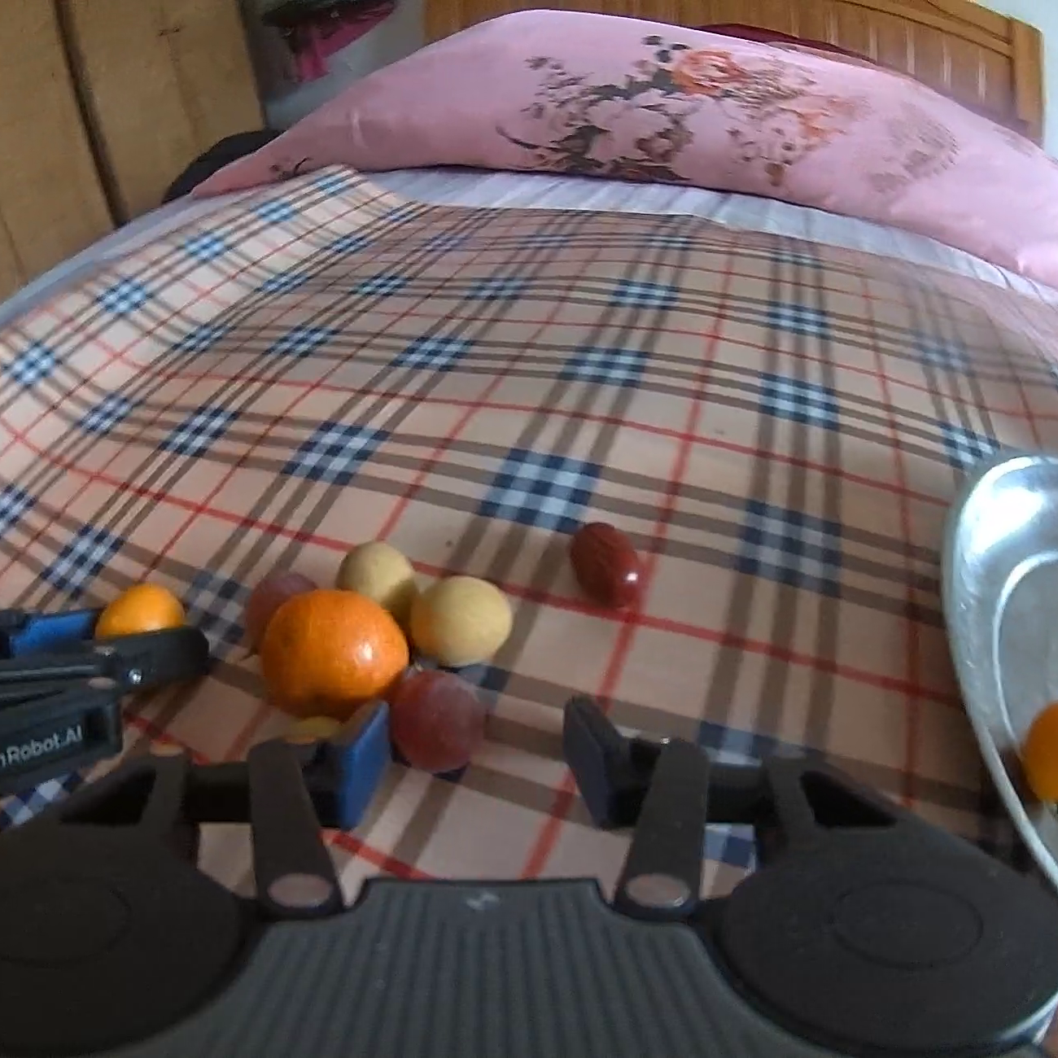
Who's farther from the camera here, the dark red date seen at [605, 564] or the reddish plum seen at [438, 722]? The dark red date.
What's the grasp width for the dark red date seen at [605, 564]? Around 0.9 inches.
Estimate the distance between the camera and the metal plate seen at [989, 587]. Around 6.7 inches.
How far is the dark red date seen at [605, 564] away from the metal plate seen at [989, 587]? Around 6.1 inches.
